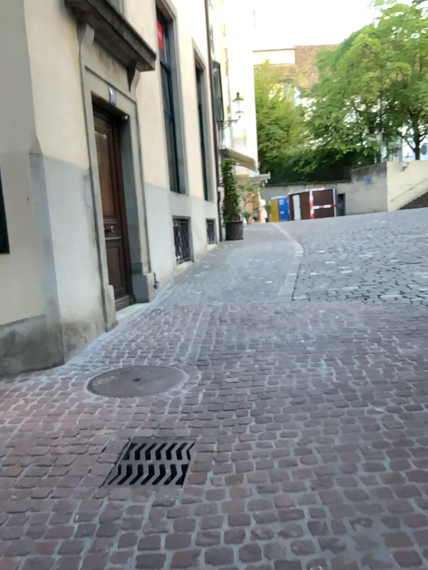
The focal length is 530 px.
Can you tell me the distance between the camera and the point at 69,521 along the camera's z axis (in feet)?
7.19

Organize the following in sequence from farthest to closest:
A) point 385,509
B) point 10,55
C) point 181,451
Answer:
1. point 10,55
2. point 181,451
3. point 385,509

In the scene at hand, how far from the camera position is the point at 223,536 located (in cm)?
200

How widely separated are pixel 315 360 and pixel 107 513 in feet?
7.19

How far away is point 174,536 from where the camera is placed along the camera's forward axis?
6.68 ft

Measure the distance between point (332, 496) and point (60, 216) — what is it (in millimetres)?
3288

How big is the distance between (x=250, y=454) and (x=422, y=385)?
130 centimetres

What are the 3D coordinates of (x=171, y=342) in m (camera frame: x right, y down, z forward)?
(-0.38, 0.52, 4.80)

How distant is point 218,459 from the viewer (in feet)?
8.70

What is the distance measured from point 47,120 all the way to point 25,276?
1.26 meters

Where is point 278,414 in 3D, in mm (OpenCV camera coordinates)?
(377, 762, 3114)

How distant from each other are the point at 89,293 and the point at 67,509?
9.31ft

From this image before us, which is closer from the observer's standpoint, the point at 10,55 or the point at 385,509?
the point at 385,509

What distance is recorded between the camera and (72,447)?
2873 millimetres

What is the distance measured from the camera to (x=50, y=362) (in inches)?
171

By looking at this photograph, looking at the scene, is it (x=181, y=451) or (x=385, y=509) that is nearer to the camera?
(x=385, y=509)

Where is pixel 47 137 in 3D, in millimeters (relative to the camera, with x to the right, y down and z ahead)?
(-1323, -1176, 4269)

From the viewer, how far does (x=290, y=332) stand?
4802mm

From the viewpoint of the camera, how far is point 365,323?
4.83 m

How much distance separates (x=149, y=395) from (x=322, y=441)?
1.36m

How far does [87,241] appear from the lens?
4.96 metres

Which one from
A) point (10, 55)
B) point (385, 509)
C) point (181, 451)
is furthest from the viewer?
point (10, 55)
